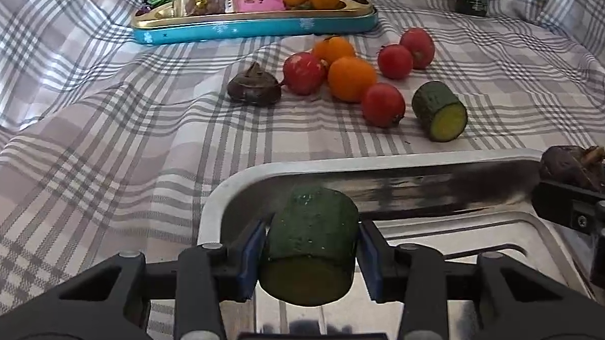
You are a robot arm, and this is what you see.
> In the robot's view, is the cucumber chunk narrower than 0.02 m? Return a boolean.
false
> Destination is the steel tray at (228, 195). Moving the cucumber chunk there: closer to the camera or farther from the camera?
farther
